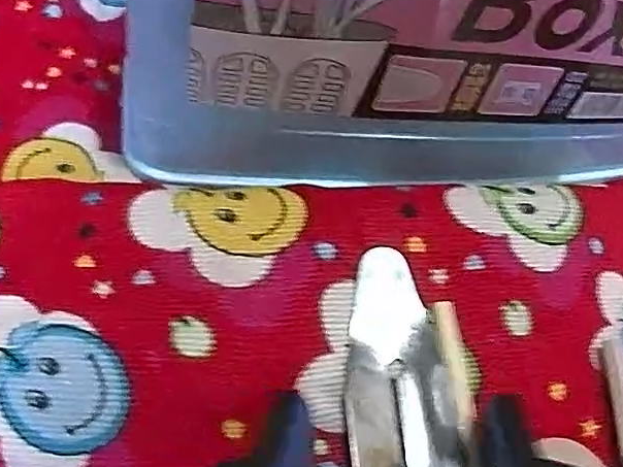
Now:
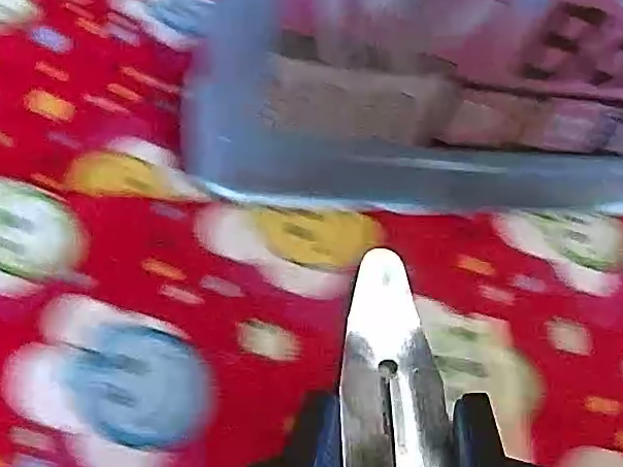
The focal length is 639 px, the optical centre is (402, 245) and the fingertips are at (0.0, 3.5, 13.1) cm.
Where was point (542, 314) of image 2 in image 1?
[493, 296]
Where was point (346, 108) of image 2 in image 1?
[274, 79]
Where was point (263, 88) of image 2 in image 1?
[184, 61]
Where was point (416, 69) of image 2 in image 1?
[348, 35]
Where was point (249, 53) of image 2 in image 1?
[166, 24]
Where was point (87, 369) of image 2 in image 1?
[6, 371]
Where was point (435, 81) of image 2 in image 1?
[371, 48]
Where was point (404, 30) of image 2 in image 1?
out of view
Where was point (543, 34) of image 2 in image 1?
out of view
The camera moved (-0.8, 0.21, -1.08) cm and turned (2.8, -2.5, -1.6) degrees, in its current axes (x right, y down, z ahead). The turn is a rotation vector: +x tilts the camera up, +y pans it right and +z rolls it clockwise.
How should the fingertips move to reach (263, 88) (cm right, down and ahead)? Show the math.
Same point in image 1: (184, 61)
Lens distortion: too large to triangulate
Depth by eye: about 14.3 cm
Right of the camera: about -3.2 cm
Down from the camera: about -3.7 cm
From the fingertips = (right, down, depth) - fingertips = (-3.2, -3.7, 14.3) - (0.0, 3.5, 13.1) = (-3.2, -7.2, 1.2) cm
Would the fingertips close on that exact spot? no
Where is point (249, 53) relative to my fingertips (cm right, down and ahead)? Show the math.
Same point in image 1: (166, 24)
Lens distortion: too large to triangulate
Depth by eye: about 13.6 cm
Right of the camera: about -3.5 cm
Down from the camera: about -4.3 cm
From the fingertips = (right, down, depth) - fingertips = (-3.5, -4.3, 13.6) - (0.0, 3.5, 13.1) = (-3.5, -7.8, 0.5) cm
Would the fingertips close on that exact spot? no
